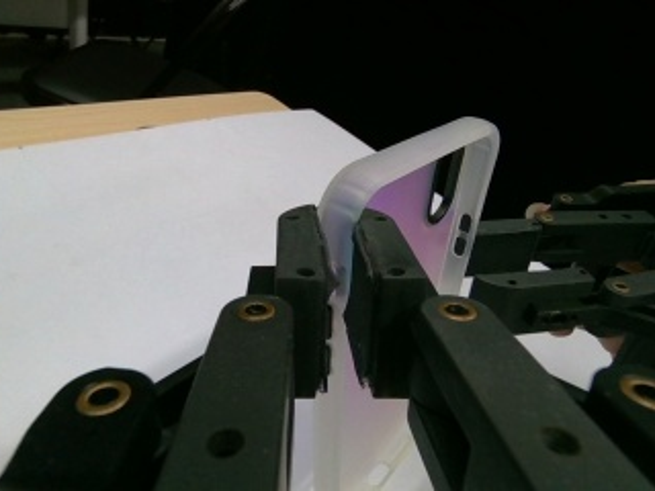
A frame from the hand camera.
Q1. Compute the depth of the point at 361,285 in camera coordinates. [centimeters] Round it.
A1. 9

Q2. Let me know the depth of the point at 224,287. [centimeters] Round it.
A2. 32

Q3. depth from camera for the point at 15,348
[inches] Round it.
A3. 9

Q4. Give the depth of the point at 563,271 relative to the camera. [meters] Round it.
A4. 0.16

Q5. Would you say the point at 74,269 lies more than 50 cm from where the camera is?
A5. Nope.

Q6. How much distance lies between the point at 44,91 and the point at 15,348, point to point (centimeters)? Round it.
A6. 83

